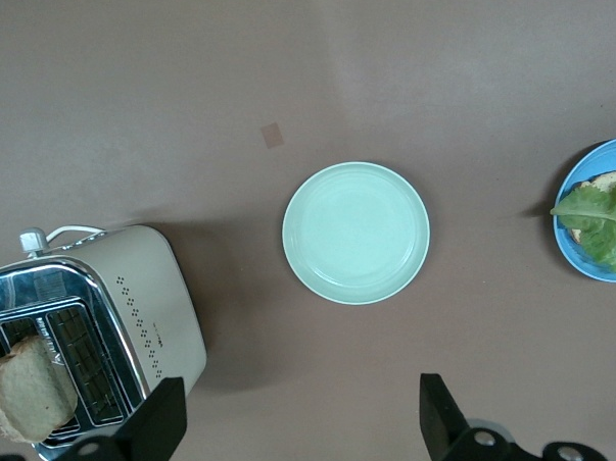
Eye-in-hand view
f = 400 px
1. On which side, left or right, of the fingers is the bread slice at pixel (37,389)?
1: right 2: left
2
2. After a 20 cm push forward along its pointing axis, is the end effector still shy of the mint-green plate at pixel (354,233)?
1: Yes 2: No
1
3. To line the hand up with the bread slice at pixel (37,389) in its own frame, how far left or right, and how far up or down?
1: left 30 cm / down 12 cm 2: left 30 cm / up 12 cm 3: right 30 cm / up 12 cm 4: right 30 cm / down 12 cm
1
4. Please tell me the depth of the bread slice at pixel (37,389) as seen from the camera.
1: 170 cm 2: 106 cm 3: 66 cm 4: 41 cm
4
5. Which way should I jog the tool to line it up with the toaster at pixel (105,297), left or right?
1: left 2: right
1
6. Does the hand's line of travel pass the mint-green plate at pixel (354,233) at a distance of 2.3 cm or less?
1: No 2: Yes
1
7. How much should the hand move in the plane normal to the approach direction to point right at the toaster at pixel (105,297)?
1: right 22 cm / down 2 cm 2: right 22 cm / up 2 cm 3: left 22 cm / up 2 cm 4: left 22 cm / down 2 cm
4
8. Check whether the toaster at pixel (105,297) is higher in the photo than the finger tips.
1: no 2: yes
2
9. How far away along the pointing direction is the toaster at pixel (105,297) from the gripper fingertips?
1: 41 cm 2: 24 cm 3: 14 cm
2
